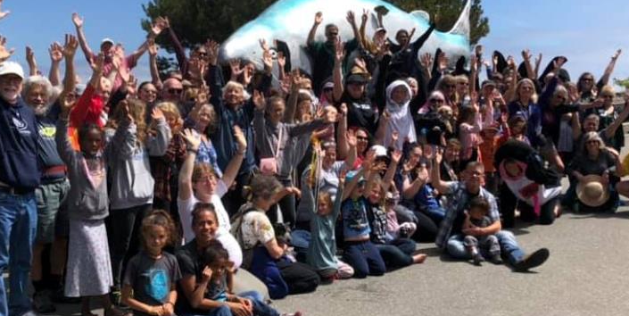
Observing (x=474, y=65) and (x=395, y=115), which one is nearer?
(x=395, y=115)

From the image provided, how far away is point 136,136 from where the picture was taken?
4786mm

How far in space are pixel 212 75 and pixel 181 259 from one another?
2144mm

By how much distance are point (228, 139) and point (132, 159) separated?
4.01ft

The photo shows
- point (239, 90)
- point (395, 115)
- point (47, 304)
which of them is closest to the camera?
point (47, 304)

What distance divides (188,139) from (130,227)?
69 centimetres

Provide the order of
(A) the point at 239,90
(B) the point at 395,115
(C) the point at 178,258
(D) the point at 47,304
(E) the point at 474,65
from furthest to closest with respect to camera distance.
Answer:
(E) the point at 474,65 → (B) the point at 395,115 → (A) the point at 239,90 → (D) the point at 47,304 → (C) the point at 178,258

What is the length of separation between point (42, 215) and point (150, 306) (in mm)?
1394

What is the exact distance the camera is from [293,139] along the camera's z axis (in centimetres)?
642

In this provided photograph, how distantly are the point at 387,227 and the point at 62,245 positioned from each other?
274 centimetres

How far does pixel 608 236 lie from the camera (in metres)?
7.09

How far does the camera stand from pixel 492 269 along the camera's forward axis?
598 centimetres

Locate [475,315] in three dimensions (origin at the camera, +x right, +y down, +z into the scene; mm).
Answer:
(1034, 1009, 4650)

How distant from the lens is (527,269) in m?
5.86

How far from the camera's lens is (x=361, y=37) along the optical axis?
9.70m

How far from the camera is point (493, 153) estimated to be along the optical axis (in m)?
8.14

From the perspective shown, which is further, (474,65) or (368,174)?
(474,65)

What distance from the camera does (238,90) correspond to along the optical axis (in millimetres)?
6017

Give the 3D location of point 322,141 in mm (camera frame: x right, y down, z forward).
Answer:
(74, -152, 6704)

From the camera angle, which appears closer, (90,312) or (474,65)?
(90,312)

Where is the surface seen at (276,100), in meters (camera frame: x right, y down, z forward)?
(-0.33, -0.50, 6.35)

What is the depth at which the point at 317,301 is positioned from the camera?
16.7 feet

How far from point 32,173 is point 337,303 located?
2.14m
